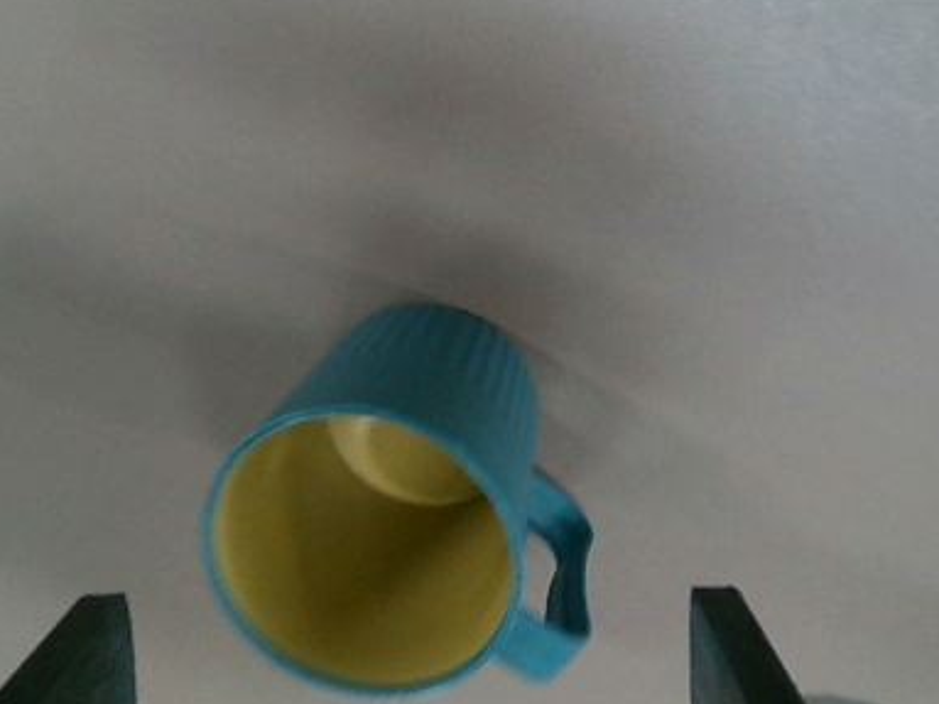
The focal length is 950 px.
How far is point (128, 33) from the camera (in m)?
0.313
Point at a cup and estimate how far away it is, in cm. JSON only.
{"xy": [383, 528], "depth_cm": 31.4}
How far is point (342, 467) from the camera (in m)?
0.329
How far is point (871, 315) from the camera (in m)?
0.301
